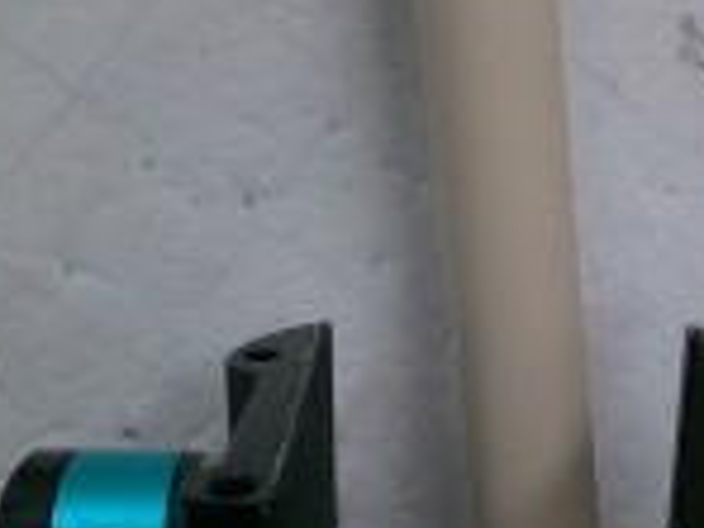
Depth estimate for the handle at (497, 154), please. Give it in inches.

It's about 4.1 in away.

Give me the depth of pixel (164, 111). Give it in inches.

Roughly 4.6 in from the viewpoint.

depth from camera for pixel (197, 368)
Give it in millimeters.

110 mm or so.

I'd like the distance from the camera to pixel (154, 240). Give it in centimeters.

About 11.2 cm.

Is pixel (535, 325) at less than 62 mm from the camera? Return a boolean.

false

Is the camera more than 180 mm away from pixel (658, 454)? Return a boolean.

false

